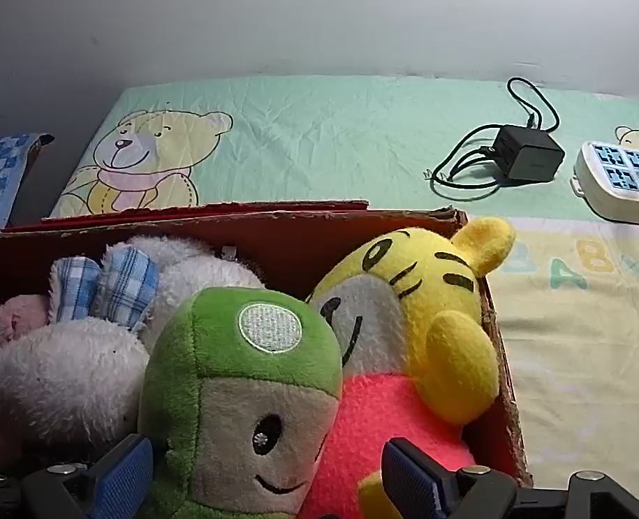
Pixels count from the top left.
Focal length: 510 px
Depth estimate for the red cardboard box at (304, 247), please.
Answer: 28.5 centimeters.
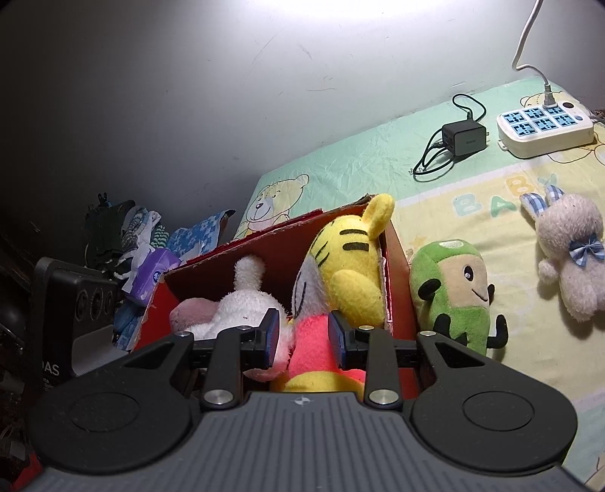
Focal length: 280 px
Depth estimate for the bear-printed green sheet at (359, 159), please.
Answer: 51.9 centimeters.
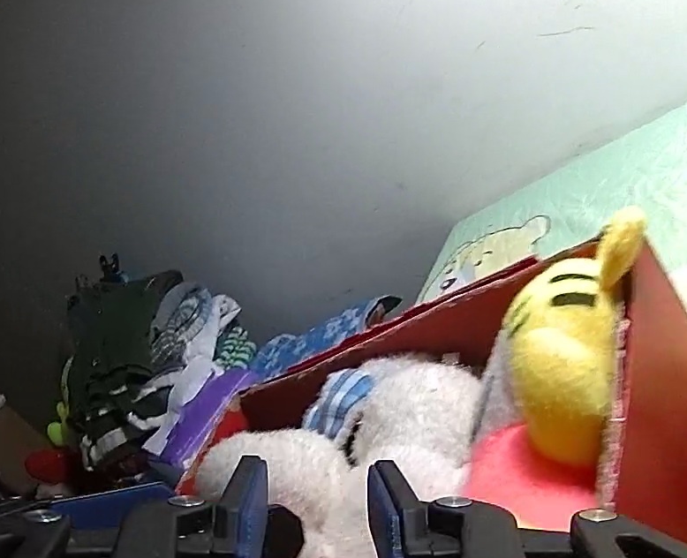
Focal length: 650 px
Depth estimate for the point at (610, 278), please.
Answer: 22.5 centimeters.
